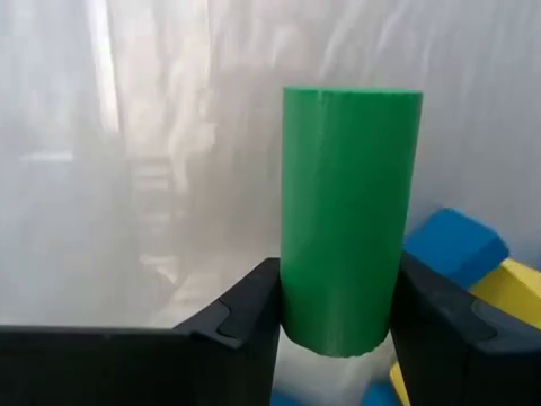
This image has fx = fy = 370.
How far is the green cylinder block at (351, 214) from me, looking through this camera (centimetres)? It's roughly 7.2 cm from the lens.
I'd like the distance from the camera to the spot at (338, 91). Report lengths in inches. 2.6 in, roughly.
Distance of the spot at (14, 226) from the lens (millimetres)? 118 mm, roughly.
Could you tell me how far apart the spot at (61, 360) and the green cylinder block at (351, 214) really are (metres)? Roughly 0.053 m in a straight line.
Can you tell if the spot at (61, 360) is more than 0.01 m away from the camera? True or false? True.
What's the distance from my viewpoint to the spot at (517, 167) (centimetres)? I'd say 12.5 cm.
